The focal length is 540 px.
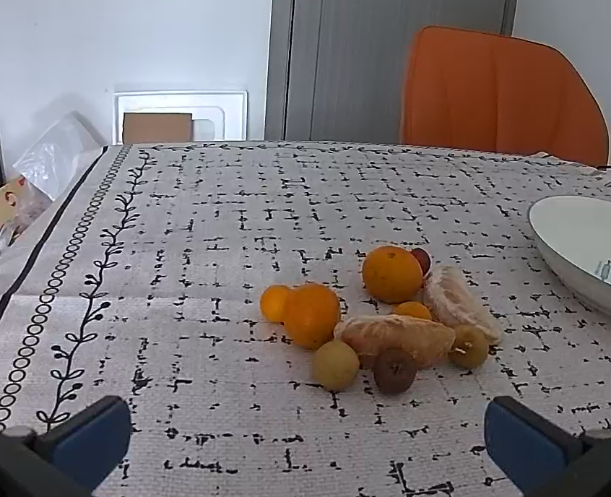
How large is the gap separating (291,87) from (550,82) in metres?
1.027

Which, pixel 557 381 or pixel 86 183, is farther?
pixel 86 183

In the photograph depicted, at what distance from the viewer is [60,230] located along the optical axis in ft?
1.409

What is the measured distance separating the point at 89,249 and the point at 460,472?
318 mm

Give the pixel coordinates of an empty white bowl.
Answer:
(569,253)

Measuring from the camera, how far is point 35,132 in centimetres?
175.1

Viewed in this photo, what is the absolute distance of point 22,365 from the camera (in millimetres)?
281

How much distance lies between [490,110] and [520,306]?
68.9cm

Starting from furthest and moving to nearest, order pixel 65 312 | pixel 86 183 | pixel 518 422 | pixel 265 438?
pixel 86 183 > pixel 65 312 > pixel 265 438 > pixel 518 422

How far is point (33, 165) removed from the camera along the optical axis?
159.2cm

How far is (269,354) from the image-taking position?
0.315 meters

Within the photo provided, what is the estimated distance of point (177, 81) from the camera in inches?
69.10

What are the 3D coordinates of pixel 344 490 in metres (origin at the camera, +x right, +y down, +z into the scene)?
(0.018, 0.111, 0.230)

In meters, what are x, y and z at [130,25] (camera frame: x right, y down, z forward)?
(-0.588, -0.754, 1.635)

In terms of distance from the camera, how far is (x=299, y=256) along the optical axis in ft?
1.354

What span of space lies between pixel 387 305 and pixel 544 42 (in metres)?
1.613

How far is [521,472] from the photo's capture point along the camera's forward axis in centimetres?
10.7

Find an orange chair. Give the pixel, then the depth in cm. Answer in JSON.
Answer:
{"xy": [504, 98], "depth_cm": 97.0}

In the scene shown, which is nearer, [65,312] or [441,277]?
[65,312]
